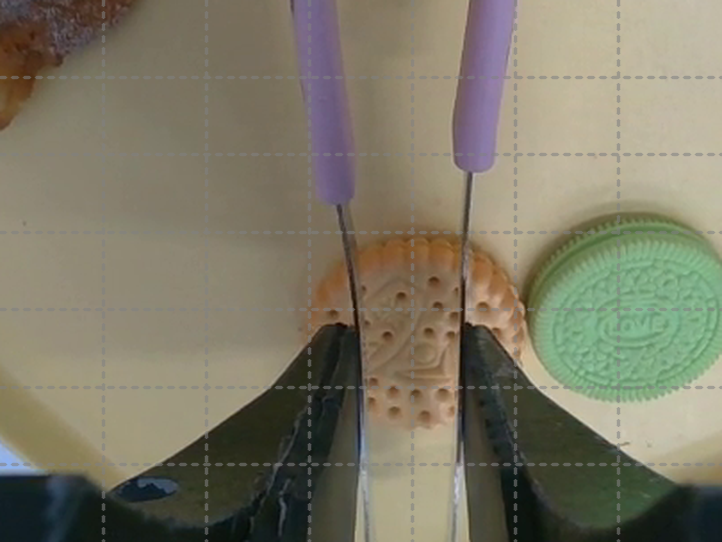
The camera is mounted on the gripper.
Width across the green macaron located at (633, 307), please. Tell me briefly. Best guess: 4.3 cm.
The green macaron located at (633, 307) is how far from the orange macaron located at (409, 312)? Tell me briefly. 4.8 cm or so.
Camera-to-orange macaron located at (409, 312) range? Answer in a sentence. I'd estimate 16.2 cm.
